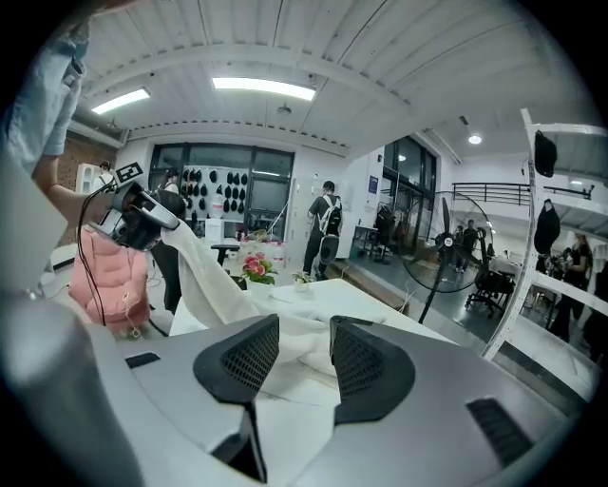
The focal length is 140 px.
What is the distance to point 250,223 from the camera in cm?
318.7

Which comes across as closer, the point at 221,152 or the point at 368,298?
the point at 368,298

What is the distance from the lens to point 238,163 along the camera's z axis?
9.366 feet

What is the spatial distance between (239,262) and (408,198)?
547.7cm

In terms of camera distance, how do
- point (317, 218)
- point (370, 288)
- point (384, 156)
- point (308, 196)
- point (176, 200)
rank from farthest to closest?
point (384, 156) → point (308, 196) → point (317, 218) → point (370, 288) → point (176, 200)

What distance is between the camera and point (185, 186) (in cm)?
257.6

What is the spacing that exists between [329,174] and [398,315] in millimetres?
3278

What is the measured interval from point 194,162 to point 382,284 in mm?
4568

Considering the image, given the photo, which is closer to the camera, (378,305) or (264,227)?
(378,305)

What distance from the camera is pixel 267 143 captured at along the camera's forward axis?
2.687 metres

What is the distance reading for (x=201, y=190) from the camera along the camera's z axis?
273.3 cm

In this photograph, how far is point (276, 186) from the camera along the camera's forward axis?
3.198 metres

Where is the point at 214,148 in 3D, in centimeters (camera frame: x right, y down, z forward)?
(-210.7, -228.0, 262.7)

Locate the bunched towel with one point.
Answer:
[224, 281]

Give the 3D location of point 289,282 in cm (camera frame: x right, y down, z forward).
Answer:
(-25.2, 55.8, 224.9)

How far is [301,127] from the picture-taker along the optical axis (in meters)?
2.435

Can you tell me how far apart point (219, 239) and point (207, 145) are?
2329mm

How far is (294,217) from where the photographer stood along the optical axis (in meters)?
2.709
